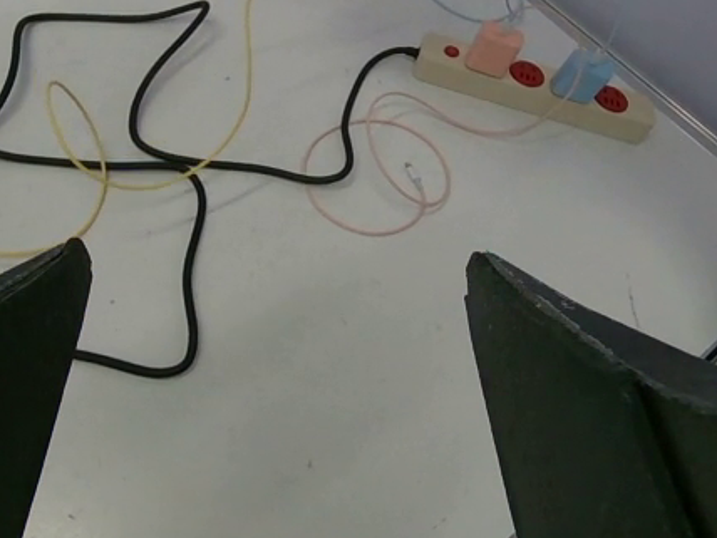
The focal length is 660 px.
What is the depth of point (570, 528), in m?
0.09
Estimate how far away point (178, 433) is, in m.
0.43
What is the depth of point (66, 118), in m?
0.57
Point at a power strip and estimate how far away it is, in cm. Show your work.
Position in the image: (618, 114)
Edge pixels: (529, 112), (543, 65)
Apparent size = sqrt((543 - 529)^2 + (112 - 65)^2) = 49 px
True size: about 5.0 cm
Distance = focal length * true size / apparent size = 660 * 5.0 / 49 = 67.3 cm
